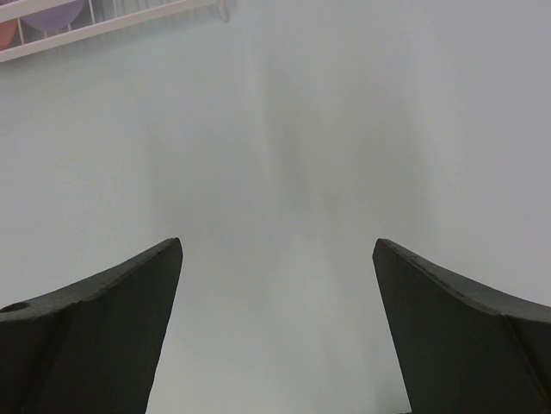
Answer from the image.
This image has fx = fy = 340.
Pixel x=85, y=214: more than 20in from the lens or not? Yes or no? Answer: No.
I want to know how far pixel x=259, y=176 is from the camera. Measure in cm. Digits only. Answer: 35.5
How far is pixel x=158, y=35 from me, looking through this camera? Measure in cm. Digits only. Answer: 36.9
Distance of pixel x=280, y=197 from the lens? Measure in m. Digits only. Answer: 0.353
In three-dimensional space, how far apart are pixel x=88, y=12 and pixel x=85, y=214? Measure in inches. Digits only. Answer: 8.9
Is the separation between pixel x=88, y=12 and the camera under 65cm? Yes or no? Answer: Yes.
